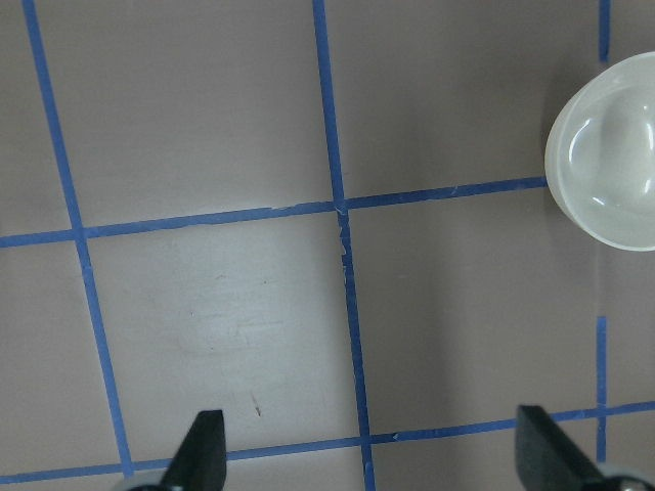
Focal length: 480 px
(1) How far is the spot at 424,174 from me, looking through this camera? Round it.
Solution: 17 in
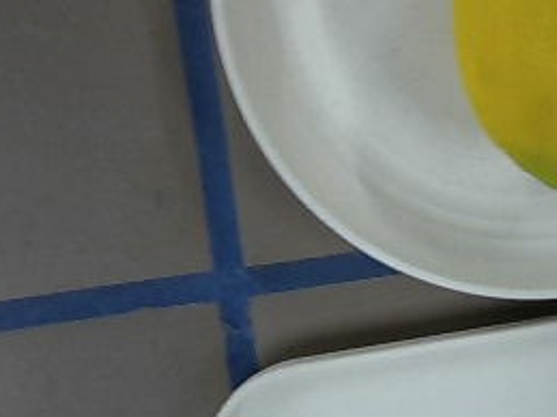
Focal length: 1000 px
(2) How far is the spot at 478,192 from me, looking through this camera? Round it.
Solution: 12 in
